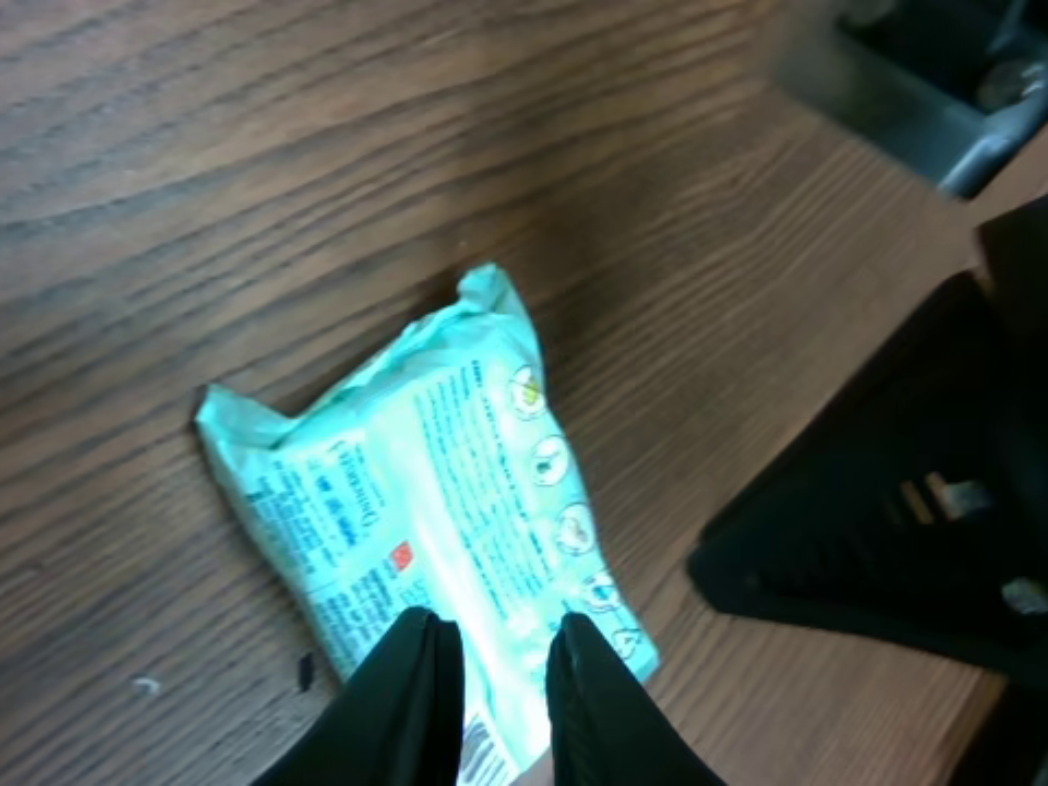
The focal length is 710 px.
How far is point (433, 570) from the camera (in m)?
0.155
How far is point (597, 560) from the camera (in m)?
0.175
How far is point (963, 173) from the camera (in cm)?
9.5
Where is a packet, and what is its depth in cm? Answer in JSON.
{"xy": [405, 494], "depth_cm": 14.9}
